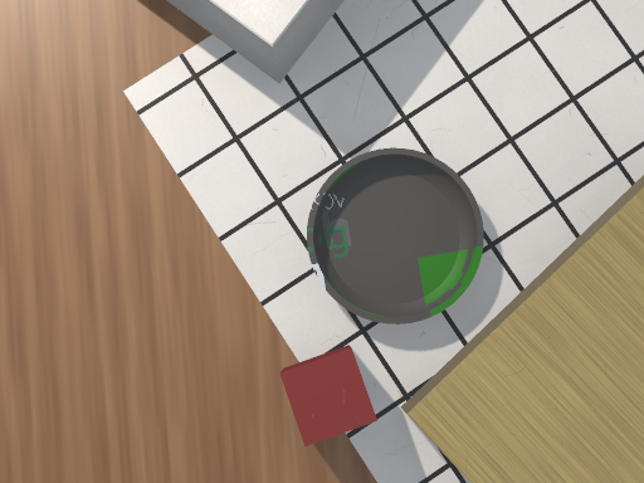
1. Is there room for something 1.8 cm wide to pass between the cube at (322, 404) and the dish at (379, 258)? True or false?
false
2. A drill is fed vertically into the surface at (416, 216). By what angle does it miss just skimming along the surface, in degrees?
90
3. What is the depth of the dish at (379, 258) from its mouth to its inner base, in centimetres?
0.7
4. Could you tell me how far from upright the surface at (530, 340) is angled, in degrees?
90
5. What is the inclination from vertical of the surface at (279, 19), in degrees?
90
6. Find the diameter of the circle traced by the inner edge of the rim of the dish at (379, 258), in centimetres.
5.2
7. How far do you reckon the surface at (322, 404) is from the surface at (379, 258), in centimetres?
5.2
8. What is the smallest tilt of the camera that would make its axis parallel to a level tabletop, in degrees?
85
